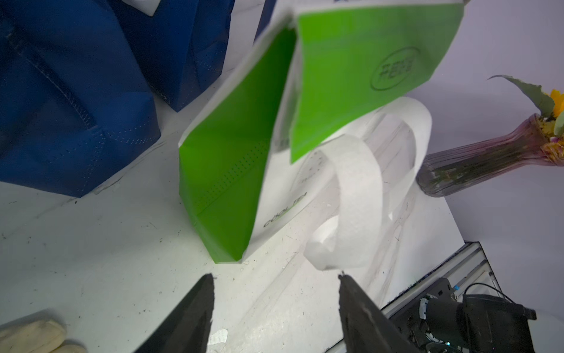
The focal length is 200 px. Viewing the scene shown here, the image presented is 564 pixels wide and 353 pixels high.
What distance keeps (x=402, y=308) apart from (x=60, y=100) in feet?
1.741

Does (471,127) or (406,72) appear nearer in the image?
(406,72)

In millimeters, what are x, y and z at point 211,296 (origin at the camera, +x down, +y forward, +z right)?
(52, 93, -33)

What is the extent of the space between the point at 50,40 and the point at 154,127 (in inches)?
4.85

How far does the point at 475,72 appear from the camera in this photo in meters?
0.515

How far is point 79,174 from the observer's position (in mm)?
201

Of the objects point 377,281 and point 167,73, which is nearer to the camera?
point 167,73

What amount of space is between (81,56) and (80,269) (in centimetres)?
19.2

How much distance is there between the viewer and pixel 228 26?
0.850 ft

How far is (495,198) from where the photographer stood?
0.526m

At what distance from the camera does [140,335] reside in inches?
8.21

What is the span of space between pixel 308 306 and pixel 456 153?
461mm

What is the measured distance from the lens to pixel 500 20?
469 millimetres

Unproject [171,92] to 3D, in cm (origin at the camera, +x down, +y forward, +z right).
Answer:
(-10.4, 26.0, -14.6)

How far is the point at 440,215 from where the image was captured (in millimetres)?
521

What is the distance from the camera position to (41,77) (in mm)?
130

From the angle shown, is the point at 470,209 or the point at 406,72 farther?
the point at 470,209
